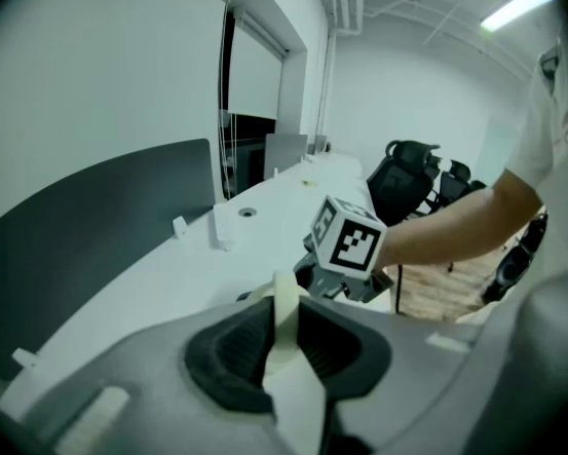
farther from camera: the surface at (x=307, y=312) than the surface at (x=182, y=235)? Reply YES or NO.
Answer:
NO
farther from camera: the surface at (x=160, y=140) than the surface at (x=322, y=145)? Reply YES or NO.
Answer:
NO
farther from camera: the surface at (x=257, y=211) than the surface at (x=400, y=119)? Reply YES or NO.
Answer:
NO
Can you tell how far the surface at (x=228, y=268) is from the camera? [centimetres] Digits only.
Answer:
34.5
